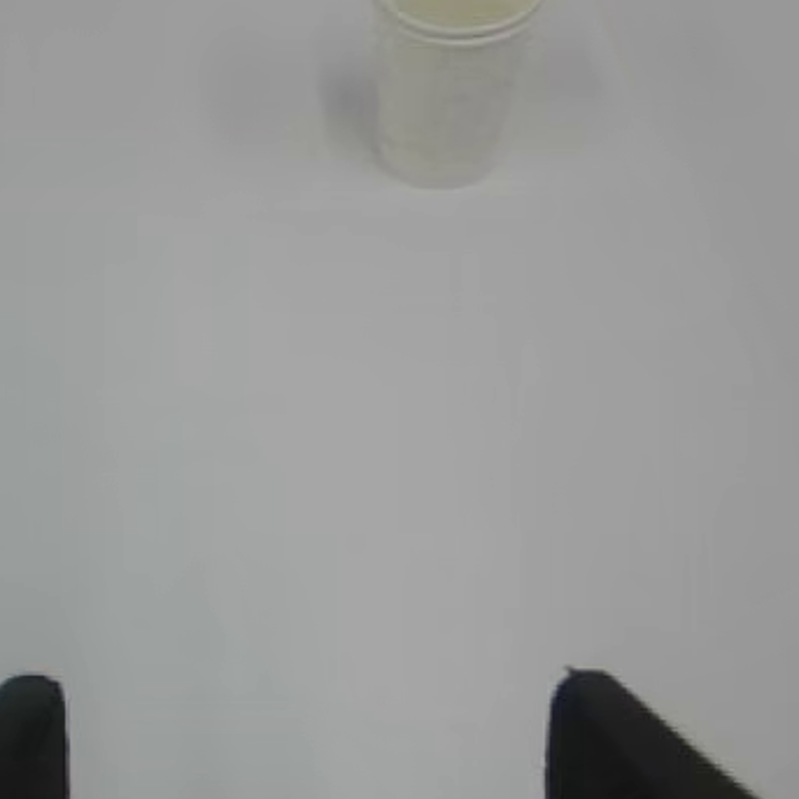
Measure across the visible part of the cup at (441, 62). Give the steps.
Real size ≈ 4.9 cm
Edges: (376, 62), (518, 62)
Apparent size = 518 - 376 = 142 px
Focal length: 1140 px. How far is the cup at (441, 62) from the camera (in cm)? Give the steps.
Distance from the camera = focal length · real size / apparent size = 1140 · 4.9 / 142 = 39.3 cm
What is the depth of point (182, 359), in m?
0.40
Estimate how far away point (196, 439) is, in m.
0.38
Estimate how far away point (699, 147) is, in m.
0.46
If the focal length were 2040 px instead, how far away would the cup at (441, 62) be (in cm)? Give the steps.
Distance from the camera = focal length · real size / apparent size = 2040 · 4.9 / 142 = 70.4 cm
